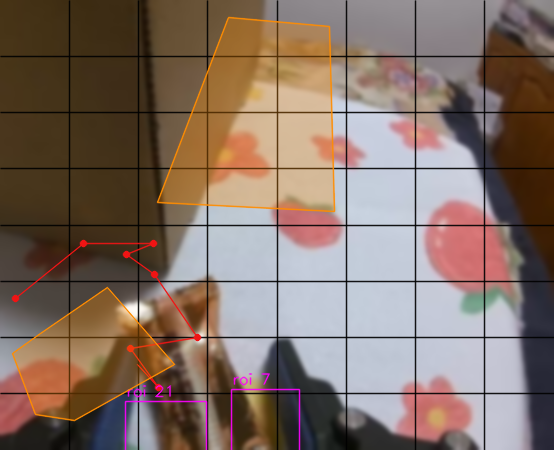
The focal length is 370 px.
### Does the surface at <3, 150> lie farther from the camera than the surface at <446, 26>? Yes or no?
No

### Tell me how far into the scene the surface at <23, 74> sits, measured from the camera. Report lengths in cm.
8.0cm

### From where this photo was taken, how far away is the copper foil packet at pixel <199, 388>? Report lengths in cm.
10.0cm

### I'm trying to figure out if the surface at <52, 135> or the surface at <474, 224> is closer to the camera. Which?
The surface at <52, 135>

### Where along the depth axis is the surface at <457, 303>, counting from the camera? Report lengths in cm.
15.8cm

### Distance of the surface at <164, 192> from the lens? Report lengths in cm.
11.4cm

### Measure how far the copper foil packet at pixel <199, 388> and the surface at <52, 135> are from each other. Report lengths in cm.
9.2cm

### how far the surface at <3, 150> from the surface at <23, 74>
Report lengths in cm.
3.8cm

